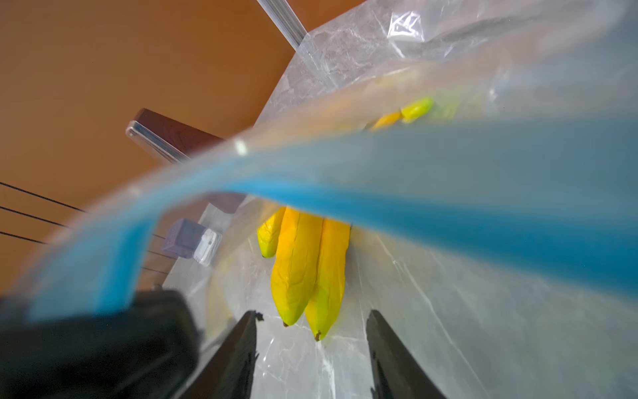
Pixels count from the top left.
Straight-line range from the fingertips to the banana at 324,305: 3.1 inches.
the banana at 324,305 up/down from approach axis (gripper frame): 2.3 inches down.
